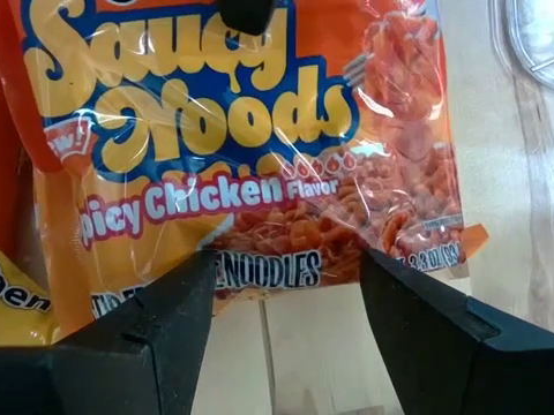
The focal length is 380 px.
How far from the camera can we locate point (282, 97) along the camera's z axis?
100mm

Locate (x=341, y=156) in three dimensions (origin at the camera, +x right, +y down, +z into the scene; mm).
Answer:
(17, -14, 104)

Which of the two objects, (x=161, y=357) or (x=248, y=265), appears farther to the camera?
(x=248, y=265)

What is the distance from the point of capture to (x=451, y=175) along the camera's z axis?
11.9 centimetres

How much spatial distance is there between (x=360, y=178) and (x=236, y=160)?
0.116 ft

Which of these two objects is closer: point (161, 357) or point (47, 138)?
point (161, 357)

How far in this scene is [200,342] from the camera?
0.088 meters

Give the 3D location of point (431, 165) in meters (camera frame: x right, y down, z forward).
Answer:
(0.046, -0.013, 0.116)

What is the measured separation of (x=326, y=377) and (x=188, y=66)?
4.65 inches

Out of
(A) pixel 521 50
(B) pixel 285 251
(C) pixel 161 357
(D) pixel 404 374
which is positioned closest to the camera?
(C) pixel 161 357

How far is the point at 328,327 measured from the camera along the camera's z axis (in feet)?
0.472

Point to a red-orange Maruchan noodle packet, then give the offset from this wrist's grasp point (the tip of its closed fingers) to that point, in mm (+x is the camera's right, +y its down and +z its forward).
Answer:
(241, 151), offset (-15, -33, -12)

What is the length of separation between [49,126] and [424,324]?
0.099 meters

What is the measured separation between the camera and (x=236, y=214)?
0.098 metres

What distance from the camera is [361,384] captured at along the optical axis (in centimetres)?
14.5

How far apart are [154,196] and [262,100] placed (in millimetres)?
37

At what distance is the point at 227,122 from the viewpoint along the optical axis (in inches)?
3.81

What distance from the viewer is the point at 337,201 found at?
0.104m
